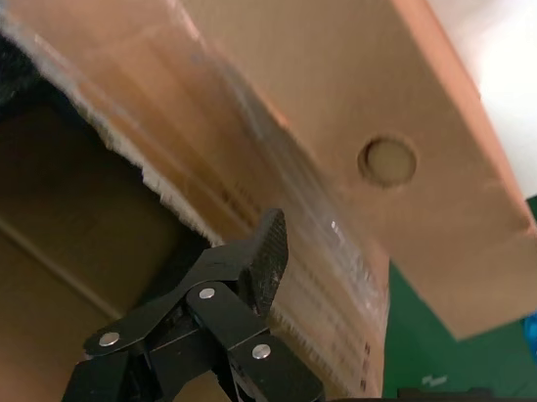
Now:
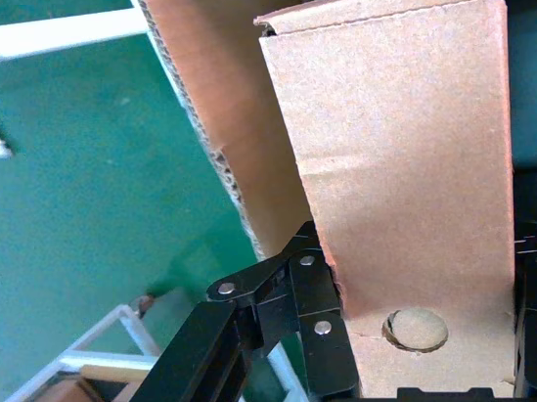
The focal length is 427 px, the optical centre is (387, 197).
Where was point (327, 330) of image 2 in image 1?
on the gripper
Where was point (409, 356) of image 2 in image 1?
out of view
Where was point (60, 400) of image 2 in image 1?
out of view
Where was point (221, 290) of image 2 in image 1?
on the gripper
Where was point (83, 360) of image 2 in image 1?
out of view
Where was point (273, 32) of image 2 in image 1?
out of view
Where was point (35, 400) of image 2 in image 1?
out of view
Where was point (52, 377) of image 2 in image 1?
out of view
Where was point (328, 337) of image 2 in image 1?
on the gripper
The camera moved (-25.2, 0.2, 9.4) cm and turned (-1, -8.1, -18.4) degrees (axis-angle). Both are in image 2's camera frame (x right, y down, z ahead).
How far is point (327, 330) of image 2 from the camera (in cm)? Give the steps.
Same point in image 1: it moves with the camera, so can't triangulate
Estimated depth ≈ 9.9 cm
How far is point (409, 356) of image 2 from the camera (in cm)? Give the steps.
Same point in image 1: out of view, so can't triangulate
Estimated depth ≈ 14.3 cm
